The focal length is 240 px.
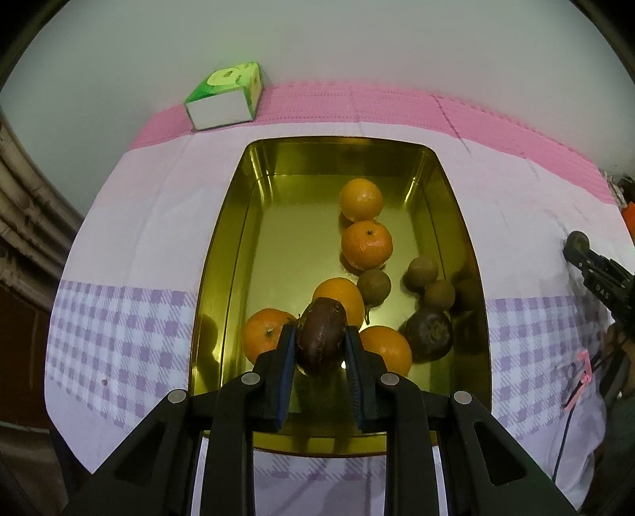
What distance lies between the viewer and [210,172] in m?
0.25

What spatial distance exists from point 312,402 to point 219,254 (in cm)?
12.0

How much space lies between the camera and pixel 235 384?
0.236ft

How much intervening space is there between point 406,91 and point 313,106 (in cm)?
18.5

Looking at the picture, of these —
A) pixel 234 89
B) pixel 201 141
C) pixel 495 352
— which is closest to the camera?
pixel 495 352

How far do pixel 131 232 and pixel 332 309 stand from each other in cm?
24.9

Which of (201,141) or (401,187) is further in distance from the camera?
(201,141)

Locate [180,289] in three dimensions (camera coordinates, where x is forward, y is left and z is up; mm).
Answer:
(185, 118, -18)

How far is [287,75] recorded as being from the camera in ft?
1.09

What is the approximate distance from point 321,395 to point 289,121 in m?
0.33

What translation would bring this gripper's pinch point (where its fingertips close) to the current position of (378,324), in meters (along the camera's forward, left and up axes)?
(0.041, -0.044, -0.006)

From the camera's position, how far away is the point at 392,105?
312mm

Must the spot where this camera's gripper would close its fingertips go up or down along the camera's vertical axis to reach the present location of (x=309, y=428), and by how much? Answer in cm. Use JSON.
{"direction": "down", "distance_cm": 7.4}

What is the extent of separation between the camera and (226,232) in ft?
0.56

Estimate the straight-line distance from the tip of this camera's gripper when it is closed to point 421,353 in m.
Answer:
0.07

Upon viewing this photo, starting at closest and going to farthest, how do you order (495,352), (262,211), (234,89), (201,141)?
(495,352) < (262,211) < (234,89) < (201,141)

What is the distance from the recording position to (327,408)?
0.15m

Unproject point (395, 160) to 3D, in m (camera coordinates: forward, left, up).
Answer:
(0.212, -0.074, 0.105)

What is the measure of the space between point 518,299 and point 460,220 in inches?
4.31

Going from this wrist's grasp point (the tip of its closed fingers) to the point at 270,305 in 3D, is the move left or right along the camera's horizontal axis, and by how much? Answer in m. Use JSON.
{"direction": "left", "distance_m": 0.035}

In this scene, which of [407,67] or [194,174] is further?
[407,67]

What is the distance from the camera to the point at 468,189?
0.23 m

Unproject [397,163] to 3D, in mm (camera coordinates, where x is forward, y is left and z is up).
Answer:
(216, -78, 104)

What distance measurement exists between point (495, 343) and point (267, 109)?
41.4 centimetres

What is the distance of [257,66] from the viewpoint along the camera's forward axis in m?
0.29

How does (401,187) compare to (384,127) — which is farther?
(384,127)

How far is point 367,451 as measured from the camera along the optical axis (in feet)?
0.32
